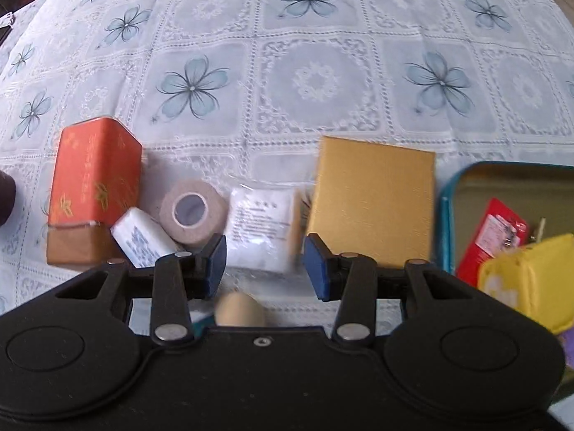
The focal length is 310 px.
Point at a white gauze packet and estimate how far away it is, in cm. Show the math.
Location: (261, 230)
Edge pixels: (259, 271), (270, 189)
Size in the image = √((270 − 259)² + (271 − 189)²) = 83 px
Actual size ≈ 5.8 cm
Distance from the camera = focal length × actual size ÷ size in the image = 310 × 5.8 ÷ 83 = 21.7 cm
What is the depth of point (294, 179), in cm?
25.2
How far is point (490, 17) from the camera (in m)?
0.296
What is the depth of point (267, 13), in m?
0.337
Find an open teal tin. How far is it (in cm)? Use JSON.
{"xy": [509, 165], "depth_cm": 19.5}
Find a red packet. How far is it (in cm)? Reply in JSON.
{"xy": [493, 239], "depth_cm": 20.2}
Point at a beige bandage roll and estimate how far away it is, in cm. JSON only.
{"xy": [194, 214], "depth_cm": 22.9}
